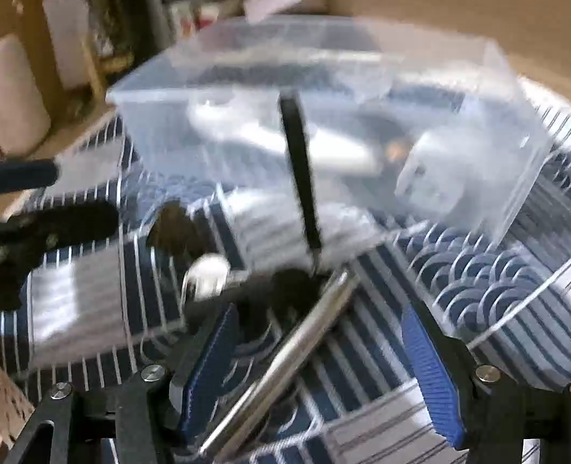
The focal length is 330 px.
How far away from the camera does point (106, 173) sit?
0.249 m

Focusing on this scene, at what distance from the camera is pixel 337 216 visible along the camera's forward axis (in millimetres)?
191

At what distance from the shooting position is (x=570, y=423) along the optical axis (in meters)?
0.044

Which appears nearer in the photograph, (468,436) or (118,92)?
(468,436)

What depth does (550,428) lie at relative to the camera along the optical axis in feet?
0.164

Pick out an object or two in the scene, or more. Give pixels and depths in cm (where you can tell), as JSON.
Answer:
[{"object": "black strap", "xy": [299, 170], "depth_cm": 14.9}, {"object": "white plug adapter", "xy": [441, 187], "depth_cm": 15.8}, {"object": "pink mug", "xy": [5, 95]}, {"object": "silver metal cylinder", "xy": [282, 363], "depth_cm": 13.0}, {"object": "clear plastic bin", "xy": [505, 84]}]

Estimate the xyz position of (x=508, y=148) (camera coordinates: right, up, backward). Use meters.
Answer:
(0.099, 0.038, -0.122)

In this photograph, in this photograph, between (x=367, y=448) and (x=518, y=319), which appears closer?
(x=367, y=448)

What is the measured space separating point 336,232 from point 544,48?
12.97 inches

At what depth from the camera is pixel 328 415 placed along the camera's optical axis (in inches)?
4.85

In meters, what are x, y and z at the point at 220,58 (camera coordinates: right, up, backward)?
(-0.073, 0.183, -0.317)

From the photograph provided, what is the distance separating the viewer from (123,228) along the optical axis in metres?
0.207

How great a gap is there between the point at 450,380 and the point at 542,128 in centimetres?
12.7

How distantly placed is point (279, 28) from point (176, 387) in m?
0.298

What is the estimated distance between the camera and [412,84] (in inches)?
11.45

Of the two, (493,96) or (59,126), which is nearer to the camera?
(493,96)

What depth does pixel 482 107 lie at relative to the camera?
0.226 m

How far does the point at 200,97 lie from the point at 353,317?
0.137 meters
